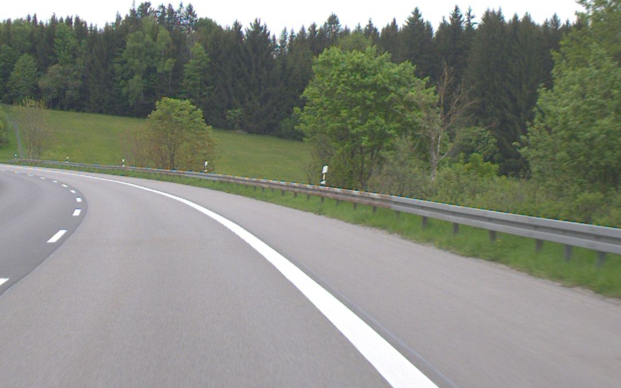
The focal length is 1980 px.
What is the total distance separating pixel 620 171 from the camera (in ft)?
158

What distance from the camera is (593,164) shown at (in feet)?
158

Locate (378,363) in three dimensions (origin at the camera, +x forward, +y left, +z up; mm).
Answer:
(15168, -518, -1283)

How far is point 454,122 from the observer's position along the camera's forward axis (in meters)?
80.0

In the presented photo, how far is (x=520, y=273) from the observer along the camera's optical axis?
27804mm

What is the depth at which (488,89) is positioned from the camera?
3132 inches

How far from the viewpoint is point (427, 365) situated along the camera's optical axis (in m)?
15.0

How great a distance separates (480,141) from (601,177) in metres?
31.7

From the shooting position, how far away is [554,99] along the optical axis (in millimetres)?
49315

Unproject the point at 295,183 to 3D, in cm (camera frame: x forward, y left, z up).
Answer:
(7327, 54, 41)

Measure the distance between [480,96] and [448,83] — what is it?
4.37 feet

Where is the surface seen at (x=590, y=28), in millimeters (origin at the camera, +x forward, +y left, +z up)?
(55293, -7753, 4552)

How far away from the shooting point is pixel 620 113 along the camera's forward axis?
49008 millimetres

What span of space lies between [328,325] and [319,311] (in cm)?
161

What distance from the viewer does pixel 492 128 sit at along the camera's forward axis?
80167mm
